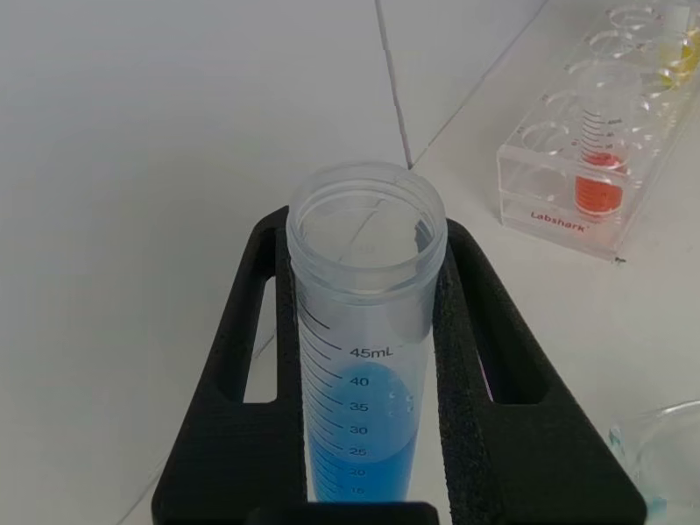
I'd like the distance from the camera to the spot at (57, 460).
29.6 cm

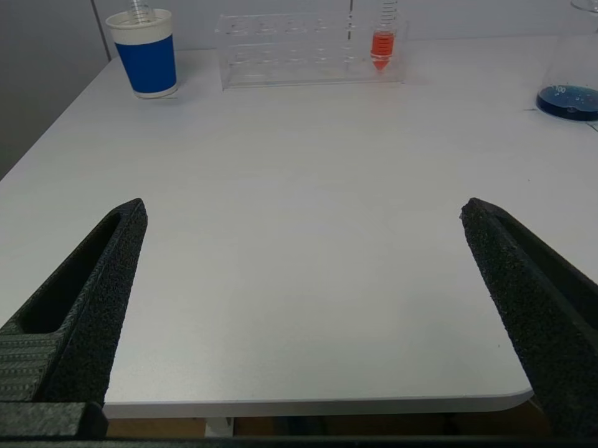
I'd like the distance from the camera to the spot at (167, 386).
22.3 cm

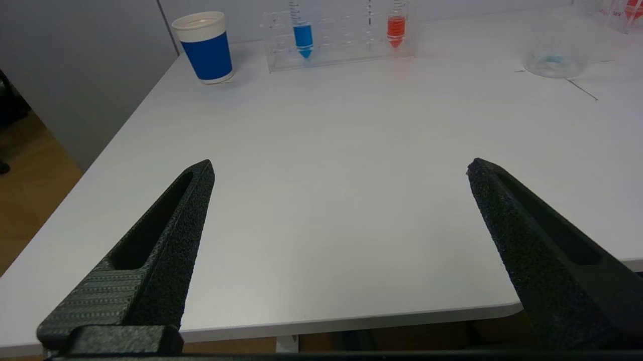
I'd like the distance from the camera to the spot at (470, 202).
27.7 cm

